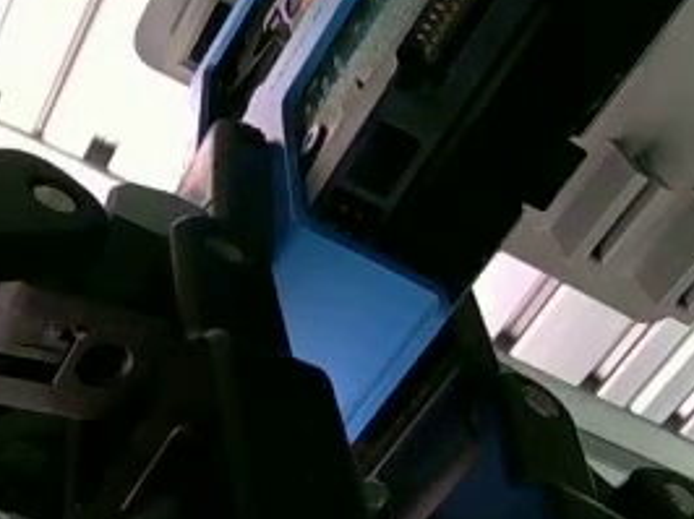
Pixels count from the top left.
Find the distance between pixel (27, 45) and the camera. Around 31.6 cm.
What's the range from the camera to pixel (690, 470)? Around 41.5 cm.
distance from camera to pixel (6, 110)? Around 32.5 cm.
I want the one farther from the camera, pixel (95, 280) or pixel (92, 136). Pixel (92, 136).
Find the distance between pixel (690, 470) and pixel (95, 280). Around 35.4 cm.
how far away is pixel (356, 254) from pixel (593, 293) Around 24.9 cm.
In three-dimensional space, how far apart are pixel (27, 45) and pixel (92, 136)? Around 3.5 cm.
